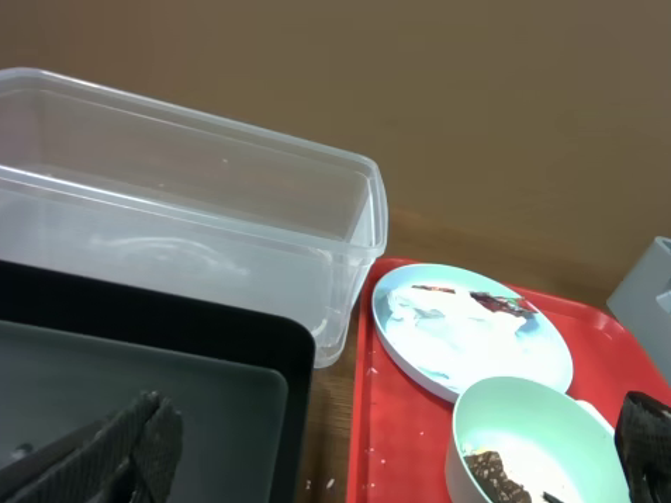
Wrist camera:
* **jaw tip to the black tray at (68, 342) distance:** 11.2 inches
